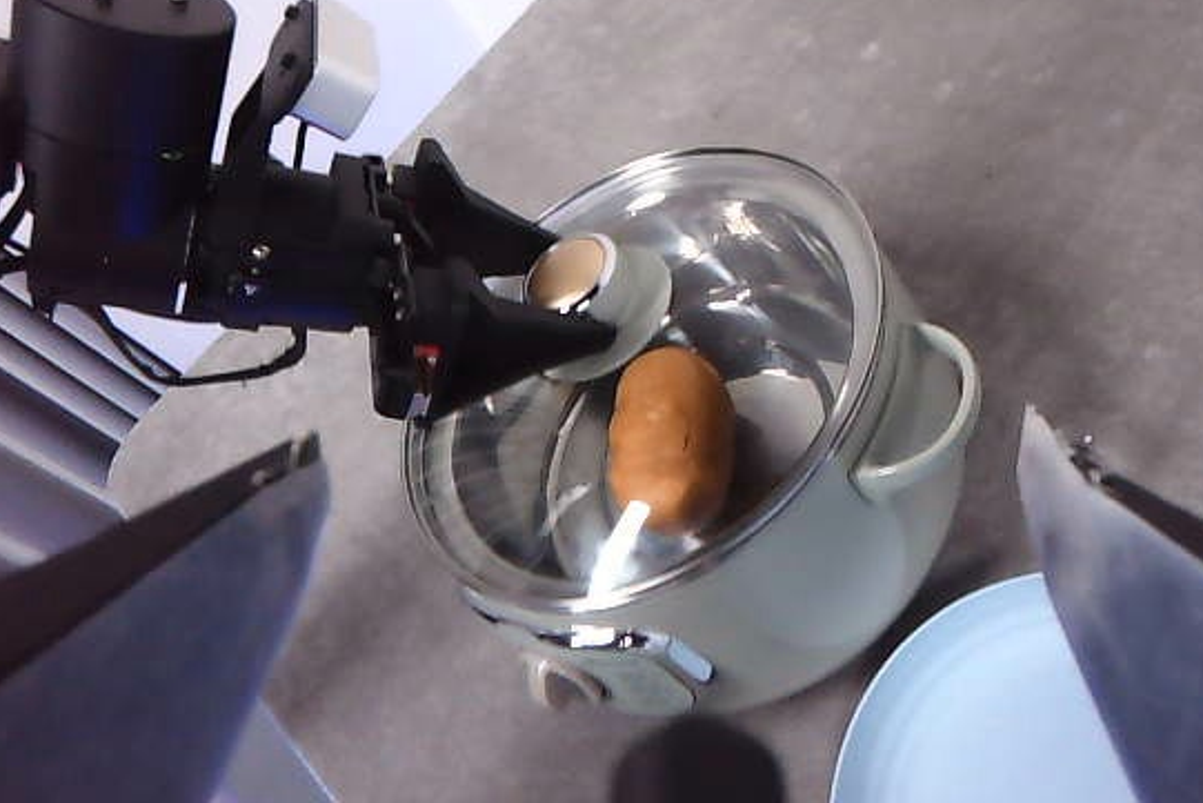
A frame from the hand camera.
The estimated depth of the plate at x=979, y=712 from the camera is 42cm.
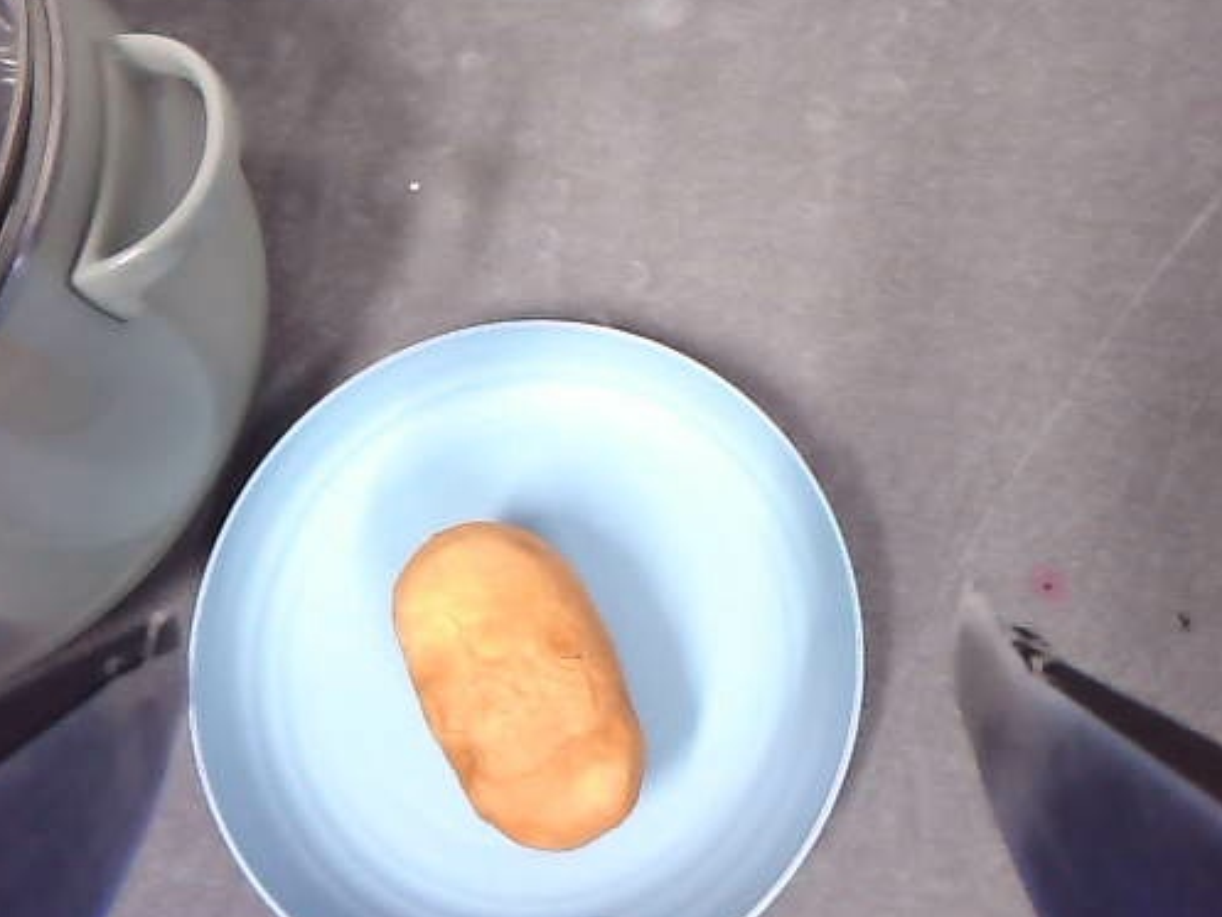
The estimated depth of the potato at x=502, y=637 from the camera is 29cm.
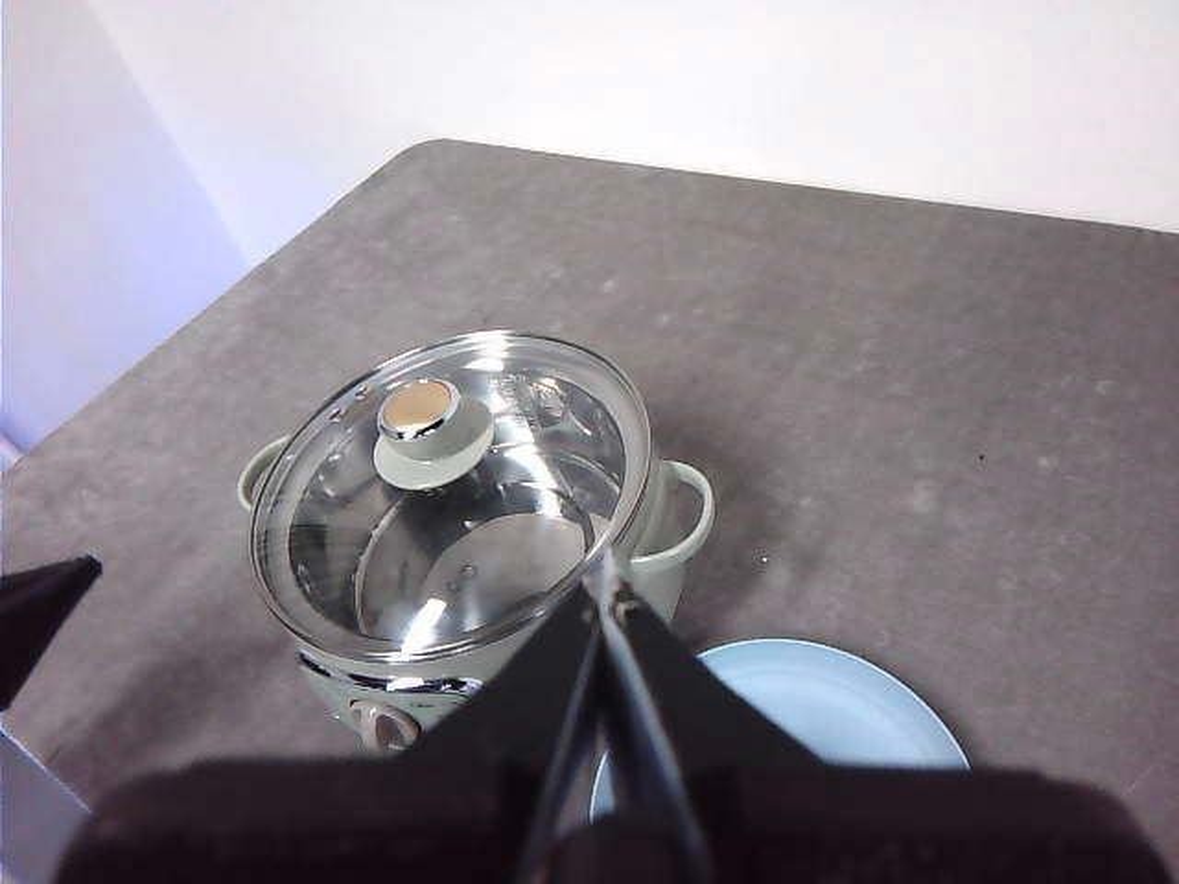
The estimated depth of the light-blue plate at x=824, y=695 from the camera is 48cm.
